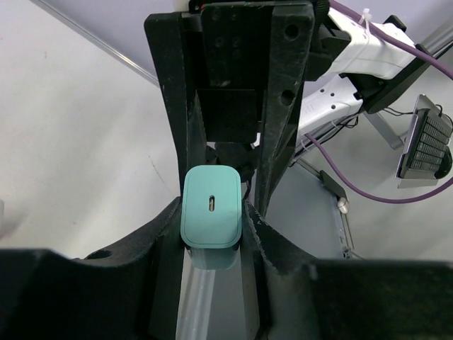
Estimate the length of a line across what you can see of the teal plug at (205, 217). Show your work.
True span: about 2.6 cm
Endpoints: (181, 217), (241, 217)
Span in pixels = 241 - 181 = 60 px
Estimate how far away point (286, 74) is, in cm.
14.9
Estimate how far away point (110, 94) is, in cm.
56.0
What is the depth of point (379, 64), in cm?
37.1
